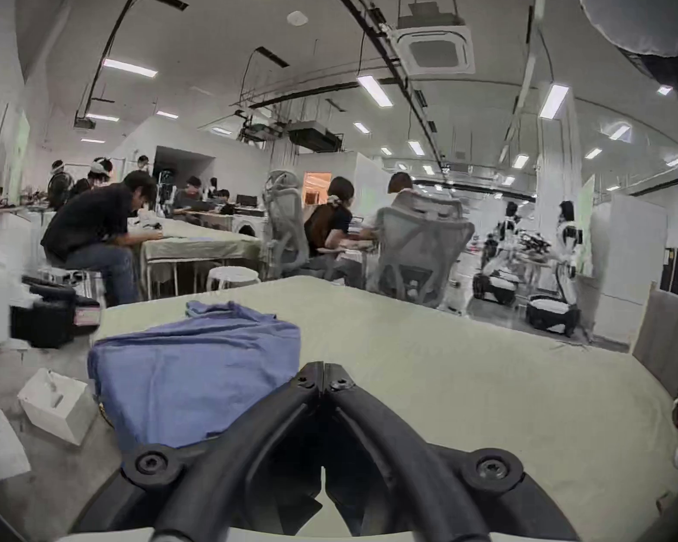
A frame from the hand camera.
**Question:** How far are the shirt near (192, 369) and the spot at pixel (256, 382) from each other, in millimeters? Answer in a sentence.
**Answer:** I get 150 millimeters.

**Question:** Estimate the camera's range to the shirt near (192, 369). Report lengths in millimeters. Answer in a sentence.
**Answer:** It's roughly 453 millimeters from the lens.

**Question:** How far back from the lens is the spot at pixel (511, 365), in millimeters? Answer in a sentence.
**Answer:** The spot at pixel (511, 365) sits about 620 millimeters away.

